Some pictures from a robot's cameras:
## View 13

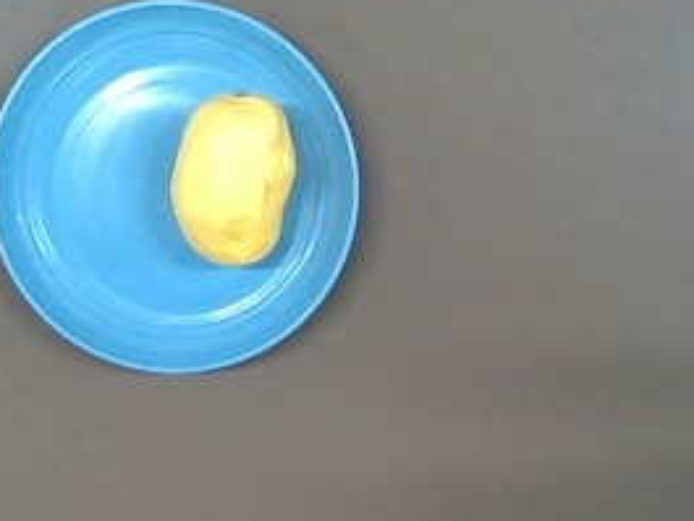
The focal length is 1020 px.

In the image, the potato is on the left.
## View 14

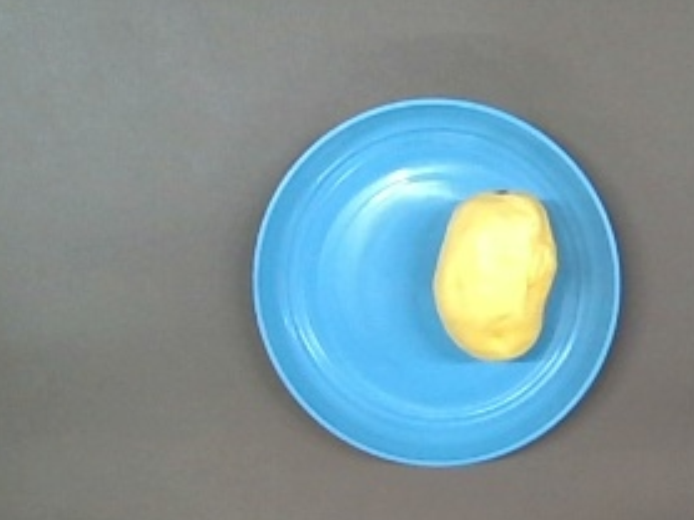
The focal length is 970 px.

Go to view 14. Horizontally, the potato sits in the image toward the right.
